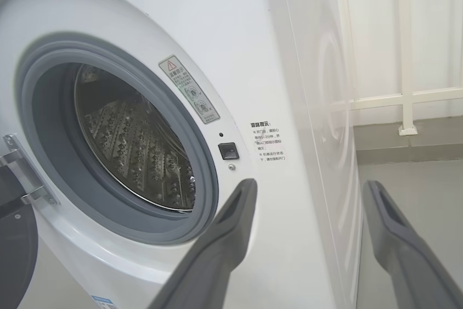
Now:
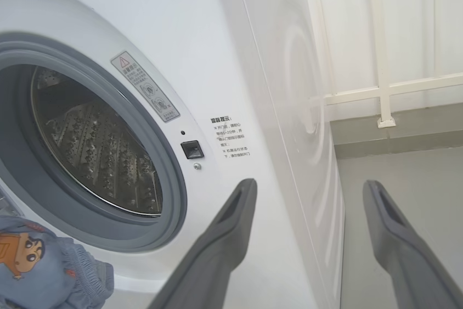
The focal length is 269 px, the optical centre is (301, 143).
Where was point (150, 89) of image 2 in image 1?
[193, 92]
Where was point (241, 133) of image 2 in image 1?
[278, 138]
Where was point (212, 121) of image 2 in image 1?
[252, 125]
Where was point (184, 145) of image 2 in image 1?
[221, 146]
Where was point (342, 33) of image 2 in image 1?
[367, 39]
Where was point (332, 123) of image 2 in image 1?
[354, 128]
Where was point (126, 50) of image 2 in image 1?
[175, 54]
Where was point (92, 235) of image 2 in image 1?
[123, 226]
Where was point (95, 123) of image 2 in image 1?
[127, 118]
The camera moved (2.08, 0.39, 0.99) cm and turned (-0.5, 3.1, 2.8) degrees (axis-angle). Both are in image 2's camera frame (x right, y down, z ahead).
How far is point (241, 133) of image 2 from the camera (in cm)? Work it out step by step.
Same point in image 1: (278, 138)
Lens distortion: small
Corrected for the turn = (278, 138) rotated by (0.5, -3.1, -2.8) degrees = (263, 137)
Shift in x = 263 − 241 = 22 px
Pixels from centre = 263 − 301 = -38 px
Depth = (focal length × move right − pixels from centre × move ahead) ÷ shift = (269 × 2.08 − (-38) × 0.99) ÷ 22 = (559.52 − (-37.62)) ÷ 22 = 597.14 ÷ 22 = 27.1 cm
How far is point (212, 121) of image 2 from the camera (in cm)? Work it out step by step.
Same point in image 1: (252, 125)
Lens distortion: small
Corrected for the turn = (252, 125) rotated by (0.5, -3.1, -2.8) degrees = (236, 125)
Shift in x = 236 − 212 = 24 px
Pixels from centre = 236 − 301 = -65 px
Depth = (focal length × move right − pixels from centre × move ahead) ÷ shift = (269 × 2.08 − (-65) × 0.99) ÷ 24 = (559.52 − (-64.35)) ÷ 24 = 623.87 ÷ 24 = 26.0 cm
